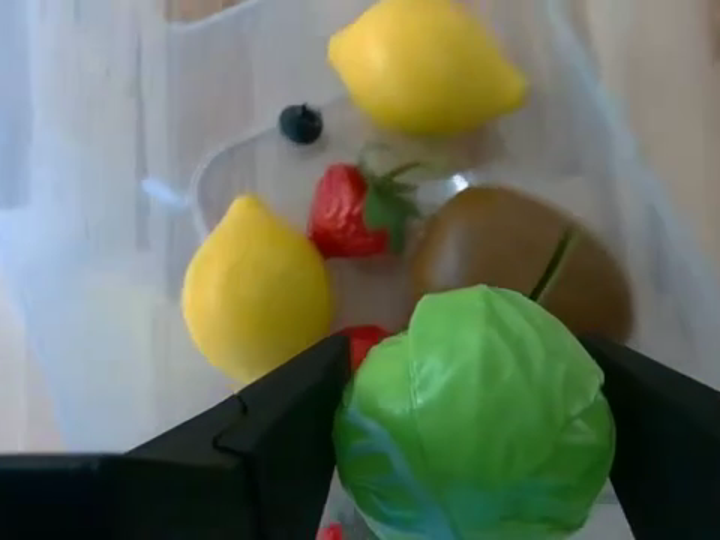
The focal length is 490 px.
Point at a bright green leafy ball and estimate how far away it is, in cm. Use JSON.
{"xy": [474, 413], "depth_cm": 7.4}
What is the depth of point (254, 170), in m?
0.18
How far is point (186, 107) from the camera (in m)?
0.18
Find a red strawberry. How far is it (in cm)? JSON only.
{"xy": [345, 210], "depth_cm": 14.4}
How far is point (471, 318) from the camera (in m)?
0.08
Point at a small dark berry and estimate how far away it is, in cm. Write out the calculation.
Position in the image: (302, 123)
Endpoints: (279, 124), (323, 124)
Span in the image = 323 − 279 = 44 px
Real span ≈ 1.5 cm
Depth = focal length × real span ÷ span in the image = 490 × 1.5 ÷ 44 = 16.7 cm
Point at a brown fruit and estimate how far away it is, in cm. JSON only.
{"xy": [509, 246], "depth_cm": 12.5}
